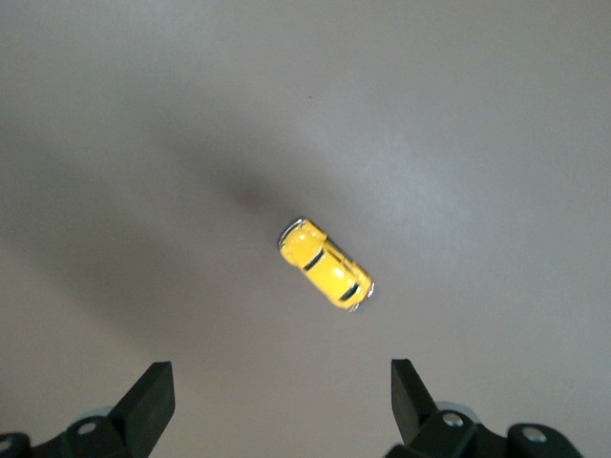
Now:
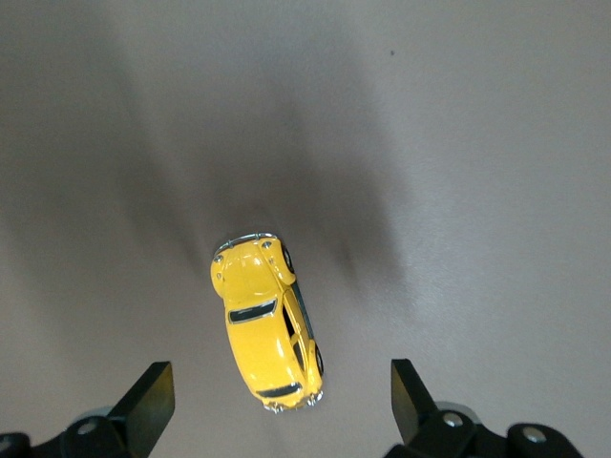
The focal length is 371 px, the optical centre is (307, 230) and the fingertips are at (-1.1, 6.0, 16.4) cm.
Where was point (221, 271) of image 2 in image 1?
[287, 251]
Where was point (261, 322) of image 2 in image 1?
[321, 263]
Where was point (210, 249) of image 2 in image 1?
[273, 243]
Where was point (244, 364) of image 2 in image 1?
[324, 289]
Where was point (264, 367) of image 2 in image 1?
[335, 285]
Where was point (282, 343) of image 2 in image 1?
[337, 268]
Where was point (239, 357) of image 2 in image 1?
[318, 285]
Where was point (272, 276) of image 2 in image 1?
[314, 239]
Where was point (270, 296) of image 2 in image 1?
[318, 248]
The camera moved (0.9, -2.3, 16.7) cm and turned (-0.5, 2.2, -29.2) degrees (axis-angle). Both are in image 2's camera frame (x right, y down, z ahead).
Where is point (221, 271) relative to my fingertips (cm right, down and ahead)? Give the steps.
Same point in image 1: (287, 251)
Lens distortion: small
With the camera's turn undone = (287, 251) rotated by (0.5, -2.2, 29.2) degrees = (266, 232)
Disparity in x = 266 - 221 = 45 px
Pixels from centre = 266 - 307 = -41 px
Depth = (focal length * move right - pixels from centre * move ahead) / disparity = (371 * 0.9 - (-41) * 16.7) / 45 = (333.9 - (-684.7)) / 45 = 1018.6 / 45 = 22.6 cm
Right of the camera = (x - centre x) * depth / focal length = (221 - 307) * 22.6 / 371 = -5.2 cm
Down from the camera = (y - centre y) * depth / focal length = (271 - 230) * 22.6 / 371 = 2.5 cm
Offset = (right, down, depth) - fingertips = (-5.2, 2.5, 22.6) - (-1.1, 6.0, 16.4) = (-4.1, -3.5, 6.2) cm
Between the fingers? no
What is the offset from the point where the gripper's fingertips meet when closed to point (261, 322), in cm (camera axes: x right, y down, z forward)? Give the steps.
Same point in image 1: (321, 263)
Lens distortion: small
With the camera's turn undone = (321, 263) rotated by (0.5, -2.2, 29.2) degrees = (290, 259)
Disparity in y = 259 - 322 = -63 px
Pixels from centre = 259 - 230 = 29 px
Depth = (focal length * move down - pixels from centre * move ahead) / disparity = (371 * (-2.3) - 29 * 16.7) / (-63) = (-853.3 - 484.3) / (-63) = -1337.6 / (-63) = 21.2 cm
Right of the camera = (x - centre x) * depth / focal length = (261 - 307) * 21.2 / 371 = -2.6 cm
Down from the camera = (y - centre y) * depth / focal length = (322 - 230) * 21.2 / 371 = 5.3 cm
Offset = (right, down, depth) - fingertips = (-2.6, 5.3, 21.2) - (-1.1, 6.0, 16.4) = (-1.5, -0.7, 4.8) cm
Between the fingers? no
